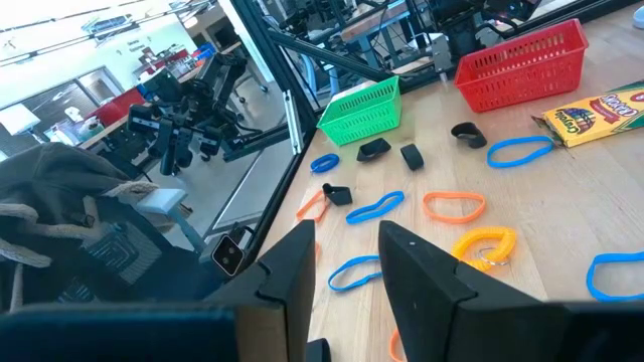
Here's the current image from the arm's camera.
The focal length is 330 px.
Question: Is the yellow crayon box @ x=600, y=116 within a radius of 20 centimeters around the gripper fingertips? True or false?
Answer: false

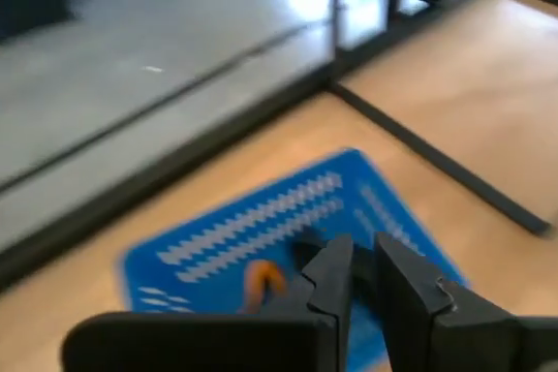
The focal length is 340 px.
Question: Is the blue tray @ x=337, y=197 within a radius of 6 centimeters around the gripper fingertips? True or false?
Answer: false

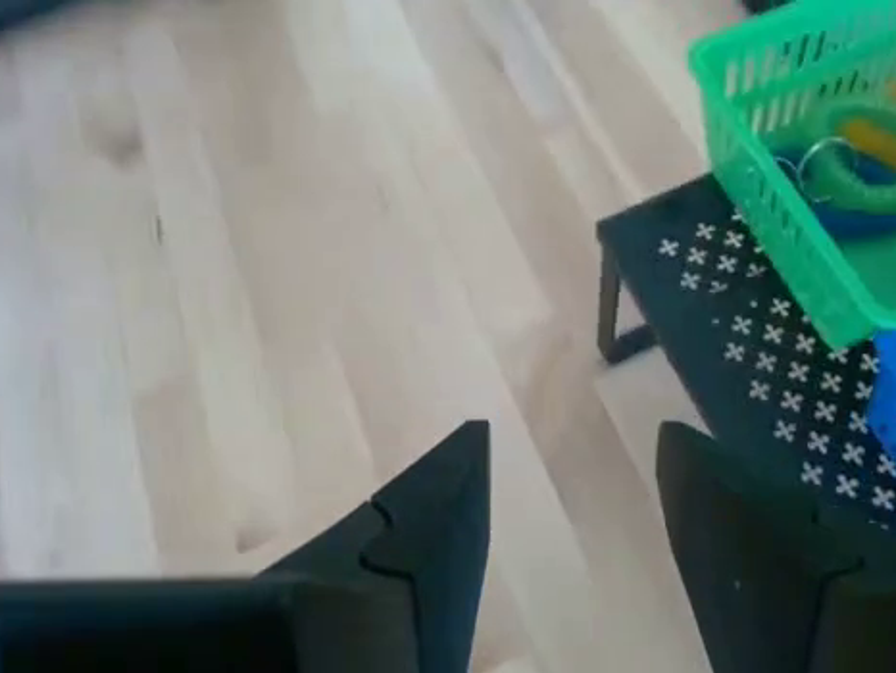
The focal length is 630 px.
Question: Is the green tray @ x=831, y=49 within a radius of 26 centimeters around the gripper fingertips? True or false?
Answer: true

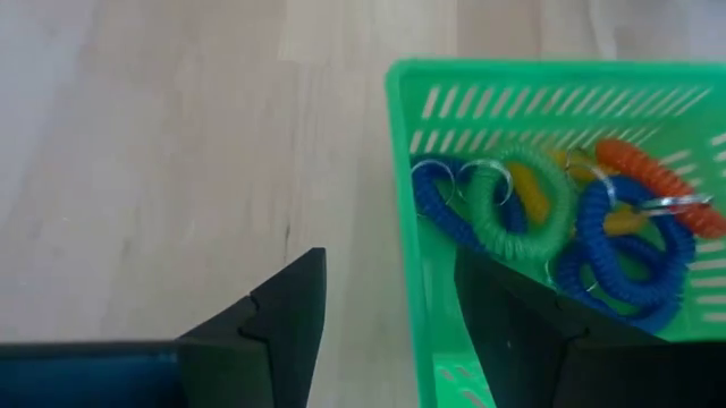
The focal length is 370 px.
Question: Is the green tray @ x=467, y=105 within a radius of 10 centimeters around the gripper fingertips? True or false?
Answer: true

